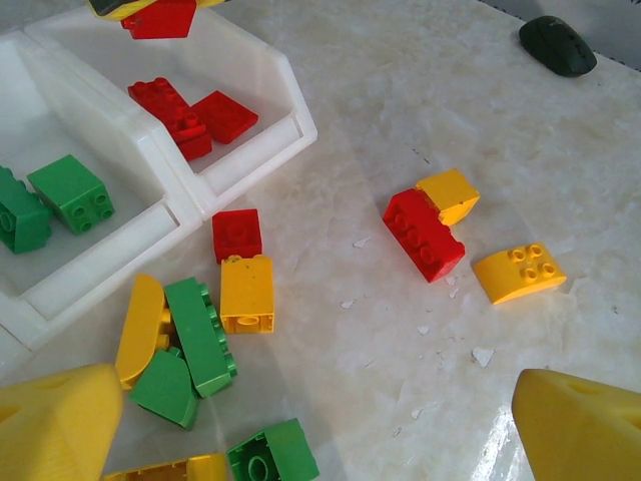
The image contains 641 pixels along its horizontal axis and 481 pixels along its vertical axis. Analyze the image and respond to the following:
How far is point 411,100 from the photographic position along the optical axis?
40.3 centimetres

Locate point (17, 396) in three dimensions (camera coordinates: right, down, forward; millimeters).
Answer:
(-56, 29, 74)

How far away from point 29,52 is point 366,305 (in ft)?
0.93

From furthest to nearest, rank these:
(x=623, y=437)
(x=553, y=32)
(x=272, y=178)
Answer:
(x=553, y=32)
(x=272, y=178)
(x=623, y=437)

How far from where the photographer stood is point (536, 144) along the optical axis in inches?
15.23

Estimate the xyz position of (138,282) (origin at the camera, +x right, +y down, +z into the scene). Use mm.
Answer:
(-105, 23, 235)

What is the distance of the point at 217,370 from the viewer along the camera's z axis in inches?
8.38

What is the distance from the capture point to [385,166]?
13.77 inches

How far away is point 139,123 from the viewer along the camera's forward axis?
23.6 centimetres

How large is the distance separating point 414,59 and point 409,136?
129 millimetres

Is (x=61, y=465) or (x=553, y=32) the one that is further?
(x=553, y=32)

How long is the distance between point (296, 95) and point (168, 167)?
0.12 m

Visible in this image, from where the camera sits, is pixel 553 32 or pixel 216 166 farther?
pixel 553 32

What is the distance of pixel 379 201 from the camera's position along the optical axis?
12.89 inches

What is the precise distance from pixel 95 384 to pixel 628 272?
1.245 ft

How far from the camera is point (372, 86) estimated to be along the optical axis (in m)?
0.41

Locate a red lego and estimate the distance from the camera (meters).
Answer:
(423, 233), 0.278 meters

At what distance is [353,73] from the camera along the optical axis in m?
0.42
